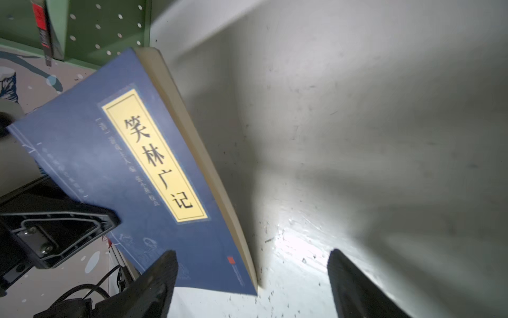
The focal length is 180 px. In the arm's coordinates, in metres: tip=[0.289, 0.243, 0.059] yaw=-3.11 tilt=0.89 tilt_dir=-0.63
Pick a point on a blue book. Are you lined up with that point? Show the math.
Blue book: at (112, 138)
Spot straight below the gripper: (301, 233)
Offset right in the image ≈ -0.083 m
Offset up in the image ≈ 0.063 m
Image right, in the arm's axes = (cos(yaw), sin(yaw)) = (cos(-3.11), sin(-3.11)) = (-1.000, -0.032)
Image up, in the arm's axes = (-sin(yaw), cos(yaw)) = (0.032, -1.000)
Move = offset right * image right + offset up * image up = -0.083 * (-1.000, -0.032) + 0.063 * (0.032, -1.000) = (0.085, -0.060) m
Goal = tip + move = (0.289, 0.243) + (0.085, -0.060) = (0.374, 0.183) m
Distance to move = sqrt(0.085^2 + (-0.060)^2) = 0.104 m
Lined up (within 0.02 m)? 0.104 >= 0.02, so no
